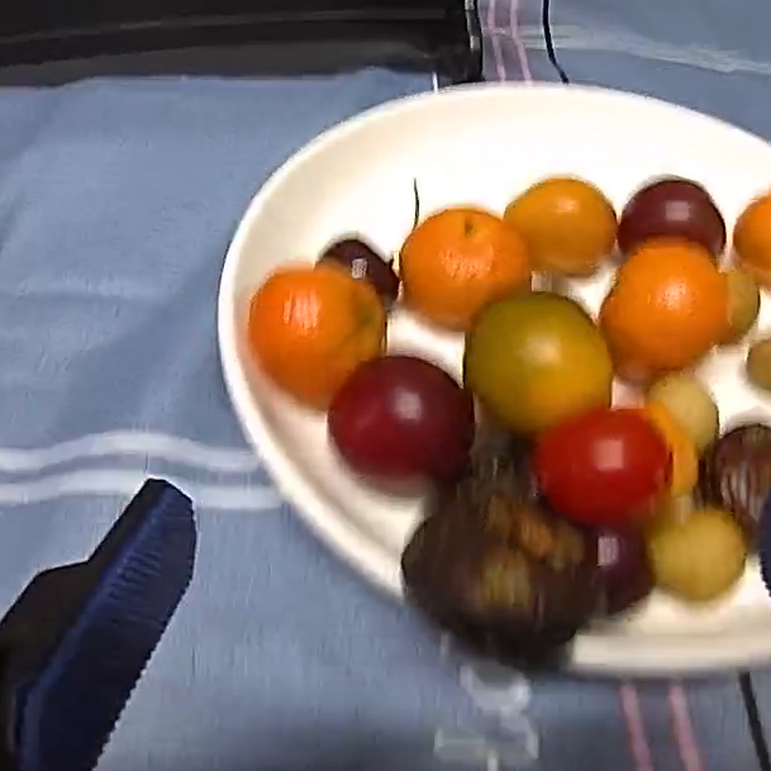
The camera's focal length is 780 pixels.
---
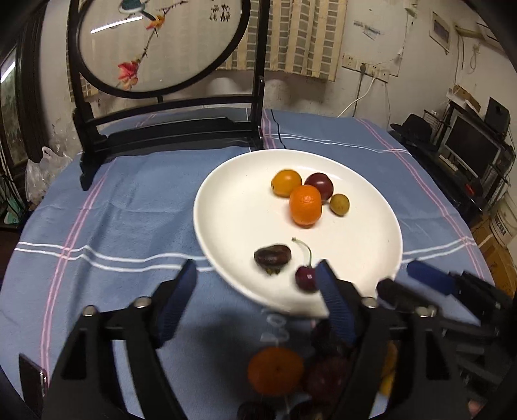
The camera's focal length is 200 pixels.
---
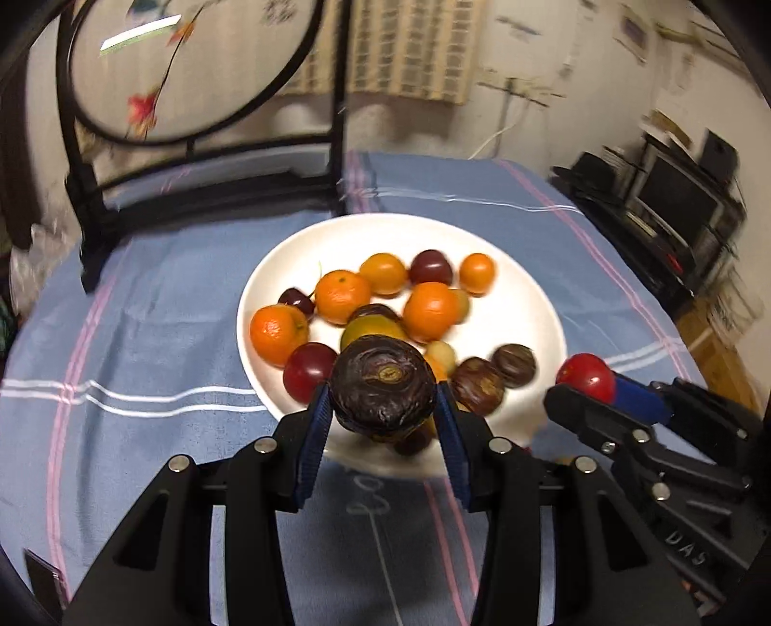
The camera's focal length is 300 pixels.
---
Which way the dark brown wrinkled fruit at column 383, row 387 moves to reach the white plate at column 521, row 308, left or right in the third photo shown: right.
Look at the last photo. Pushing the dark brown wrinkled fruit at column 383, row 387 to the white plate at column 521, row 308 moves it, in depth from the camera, farther
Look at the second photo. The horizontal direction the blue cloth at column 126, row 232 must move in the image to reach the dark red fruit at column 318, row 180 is right.
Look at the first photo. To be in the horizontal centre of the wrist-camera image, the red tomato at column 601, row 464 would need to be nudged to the left.
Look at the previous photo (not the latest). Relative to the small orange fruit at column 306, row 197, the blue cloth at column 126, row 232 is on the left in the image.
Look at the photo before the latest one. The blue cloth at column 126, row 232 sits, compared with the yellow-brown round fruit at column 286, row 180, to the left in the photo.
